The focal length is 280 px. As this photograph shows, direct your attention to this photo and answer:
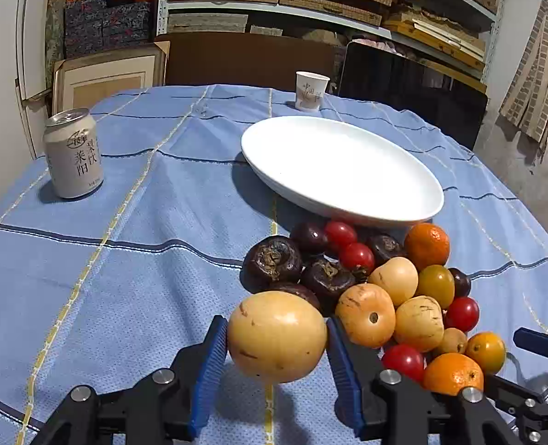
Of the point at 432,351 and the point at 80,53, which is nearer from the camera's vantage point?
the point at 432,351

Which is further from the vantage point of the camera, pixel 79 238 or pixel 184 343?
pixel 79 238

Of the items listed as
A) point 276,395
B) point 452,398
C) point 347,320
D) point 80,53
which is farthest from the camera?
point 80,53

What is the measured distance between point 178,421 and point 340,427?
0.377 ft

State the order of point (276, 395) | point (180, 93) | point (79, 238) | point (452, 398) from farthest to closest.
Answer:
point (180, 93) → point (79, 238) → point (276, 395) → point (452, 398)

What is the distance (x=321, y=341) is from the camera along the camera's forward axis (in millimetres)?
105

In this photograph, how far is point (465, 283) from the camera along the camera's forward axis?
0.671 feet

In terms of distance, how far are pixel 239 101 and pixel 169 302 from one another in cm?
51.2

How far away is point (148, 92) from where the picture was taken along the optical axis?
59.4 cm

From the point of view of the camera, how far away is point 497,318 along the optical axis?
0.202m

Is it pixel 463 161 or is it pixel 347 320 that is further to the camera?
pixel 463 161

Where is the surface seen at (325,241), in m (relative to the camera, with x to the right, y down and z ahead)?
(0.043, 0.016, 0.230)

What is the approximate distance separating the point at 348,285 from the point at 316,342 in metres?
0.093

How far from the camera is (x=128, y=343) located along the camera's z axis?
150 millimetres

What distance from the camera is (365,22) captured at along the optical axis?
3.790 ft

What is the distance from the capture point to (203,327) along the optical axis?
166mm

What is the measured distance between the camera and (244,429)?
12.0 centimetres

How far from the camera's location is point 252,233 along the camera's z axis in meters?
0.249

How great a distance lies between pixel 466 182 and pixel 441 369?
448mm

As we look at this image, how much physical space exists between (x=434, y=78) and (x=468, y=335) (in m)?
1.553

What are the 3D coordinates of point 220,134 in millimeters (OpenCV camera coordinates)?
(-81, -135, 412)

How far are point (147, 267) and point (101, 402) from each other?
15.2cm

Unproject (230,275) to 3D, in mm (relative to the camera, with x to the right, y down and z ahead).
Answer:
(-33, 39, 207)
